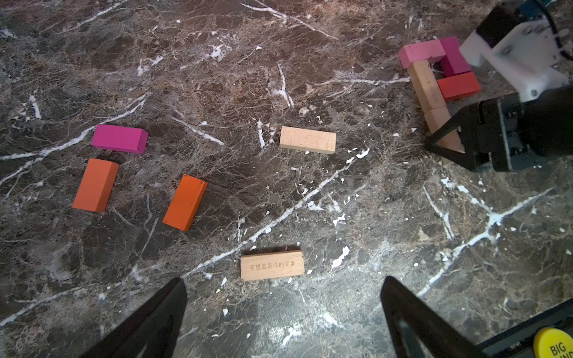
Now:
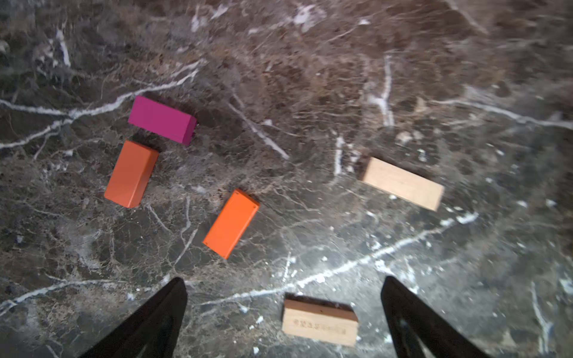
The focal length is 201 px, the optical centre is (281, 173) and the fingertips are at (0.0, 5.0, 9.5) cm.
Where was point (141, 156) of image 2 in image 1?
[103, 167]
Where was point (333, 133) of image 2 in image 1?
[253, 119]
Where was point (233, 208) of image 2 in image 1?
[184, 189]
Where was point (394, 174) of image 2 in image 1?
[299, 133]
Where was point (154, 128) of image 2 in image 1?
[113, 144]
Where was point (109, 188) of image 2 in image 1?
[76, 201]
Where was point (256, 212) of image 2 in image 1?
[205, 189]
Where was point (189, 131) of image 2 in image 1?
[143, 141]
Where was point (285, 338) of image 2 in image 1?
[249, 292]
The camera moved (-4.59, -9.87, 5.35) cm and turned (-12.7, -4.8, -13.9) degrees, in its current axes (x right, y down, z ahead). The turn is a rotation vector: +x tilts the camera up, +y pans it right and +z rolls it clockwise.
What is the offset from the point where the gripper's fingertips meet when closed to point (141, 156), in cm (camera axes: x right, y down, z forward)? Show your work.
Match in image 1: (103, 167)
Lens distortion: small
With the camera's turn undone = (103, 167) rotated by (12.7, 4.8, 13.9) degrees = (134, 83)
Parallax in y = 83 - 156 = -73 px
Pixels from centre = 83 - 173 = -90 px
Depth = (focal length * move down - pixels from centre * move ahead) / parallax = (201 * (-9.87) - (-90) * 5.35) / (-73) = (-1983.87 - (-481.5)) / (-73) = -1502.37 / (-73) = 20.6 cm
Right of the camera = (x - centre x) * depth / focal length = (141 - 281) * 20.6 / 201 = -14.3 cm
Down from the camera = (y - centre y) * depth / focal length = (156 - 173) * 20.6 / 201 = -1.7 cm
From the fingertips = (right, down, depth) - fingertips = (-14.3, -1.7, 20.6) - (0.0, 5.0, 9.5) = (-14.3, -6.7, 11.1) cm
Between the fingers? no
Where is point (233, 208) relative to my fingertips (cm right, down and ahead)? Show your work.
Match in image 1: (184, 189)
Lens distortion: small
With the camera's turn undone = (184, 189) rotated by (12.7, 4.8, 13.9) degrees = (207, 123)
Parallax in y = 123 - 208 = -85 px
Pixels from centre = 123 - 173 = -50 px
Depth = (focal length * move down - pixels from centre * move ahead) / parallax = (201 * (-9.87) - (-50) * 5.35) / (-85) = (-1983.87 - (-267.5)) / (-85) = -1716.37 / (-85) = 20.2 cm
Right of the camera ≈ -4.8 cm
Down from the camera ≈ 3.3 cm
From the fingertips = (right, down, depth) - fingertips = (-4.8, 3.3, 20.2) - (0.0, 5.0, 9.5) = (-4.8, -1.7, 10.7) cm
Between the fingers? no
